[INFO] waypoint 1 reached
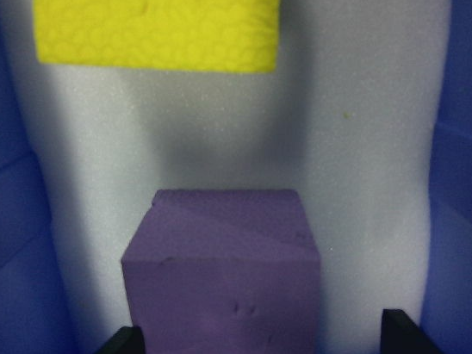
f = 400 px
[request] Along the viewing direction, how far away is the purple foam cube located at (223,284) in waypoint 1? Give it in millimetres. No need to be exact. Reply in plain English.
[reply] Maybe 126 mm.
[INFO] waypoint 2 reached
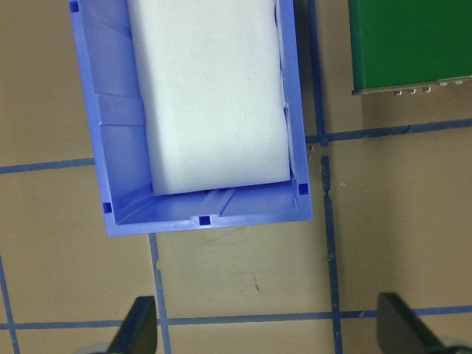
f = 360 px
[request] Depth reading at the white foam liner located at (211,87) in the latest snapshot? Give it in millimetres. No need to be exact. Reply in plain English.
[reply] That's 431 mm.
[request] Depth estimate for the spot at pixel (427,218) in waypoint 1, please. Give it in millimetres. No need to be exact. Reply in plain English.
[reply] Looks like 179 mm.
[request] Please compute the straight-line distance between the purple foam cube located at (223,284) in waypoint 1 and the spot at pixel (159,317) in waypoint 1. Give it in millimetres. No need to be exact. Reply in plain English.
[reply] That's roughly 25 mm.
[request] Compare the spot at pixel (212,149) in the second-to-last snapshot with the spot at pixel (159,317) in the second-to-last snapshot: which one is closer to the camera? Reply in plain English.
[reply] The spot at pixel (159,317) in the second-to-last snapshot is the nearer one.
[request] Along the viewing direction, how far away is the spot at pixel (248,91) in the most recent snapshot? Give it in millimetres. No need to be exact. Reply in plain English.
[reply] It's roughly 425 mm from the lens.
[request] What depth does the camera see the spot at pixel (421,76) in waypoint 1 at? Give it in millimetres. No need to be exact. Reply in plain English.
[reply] Approximately 160 mm.
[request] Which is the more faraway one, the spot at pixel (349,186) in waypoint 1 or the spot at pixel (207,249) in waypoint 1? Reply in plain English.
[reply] Looks like the spot at pixel (349,186) in waypoint 1.
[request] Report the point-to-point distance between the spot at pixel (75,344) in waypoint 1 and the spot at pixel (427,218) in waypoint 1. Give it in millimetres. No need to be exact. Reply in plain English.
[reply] Just about 182 mm.
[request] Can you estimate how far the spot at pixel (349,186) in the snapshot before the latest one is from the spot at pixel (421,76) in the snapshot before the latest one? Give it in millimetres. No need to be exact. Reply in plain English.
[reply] I'd say 53 mm.
